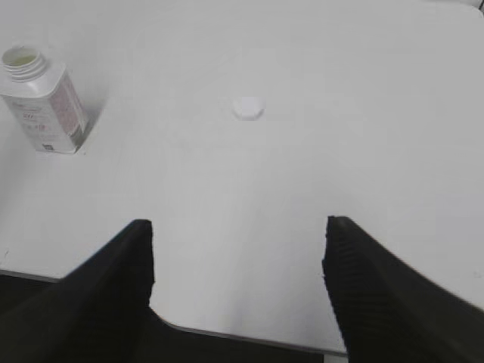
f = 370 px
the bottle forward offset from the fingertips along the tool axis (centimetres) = 28.3
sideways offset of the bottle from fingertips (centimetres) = 19.9 to the left
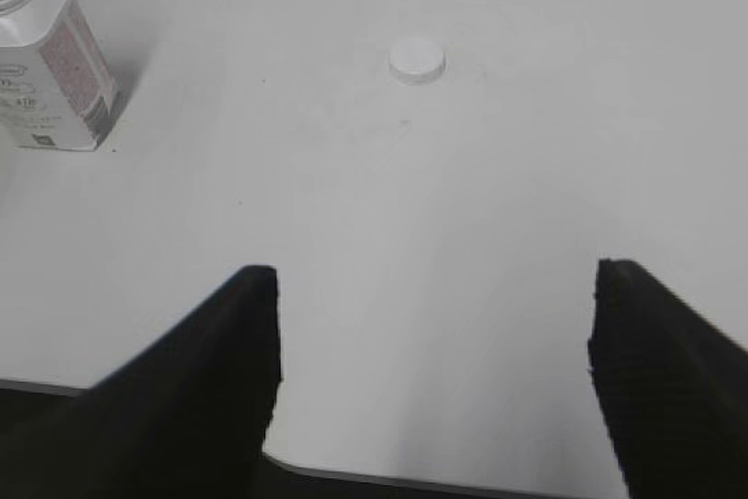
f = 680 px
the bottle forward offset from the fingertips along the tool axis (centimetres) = 28.4
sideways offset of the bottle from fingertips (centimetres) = 21.3 to the left
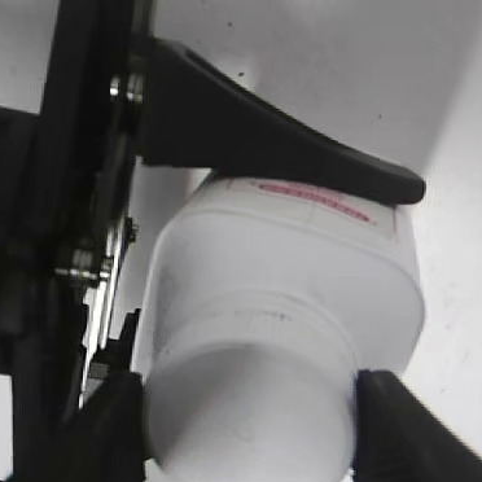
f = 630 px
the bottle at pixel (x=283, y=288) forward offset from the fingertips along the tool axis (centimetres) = 0.6
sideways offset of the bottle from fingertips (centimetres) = 0.6 to the right
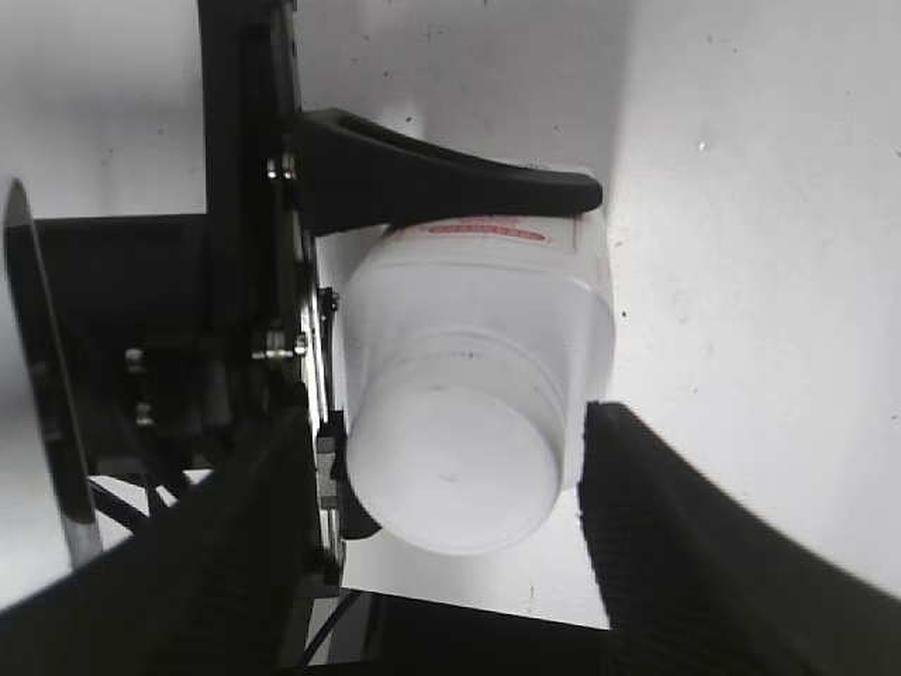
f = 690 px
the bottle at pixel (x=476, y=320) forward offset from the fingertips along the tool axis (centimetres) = 1.4
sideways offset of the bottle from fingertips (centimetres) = 0.6 to the right
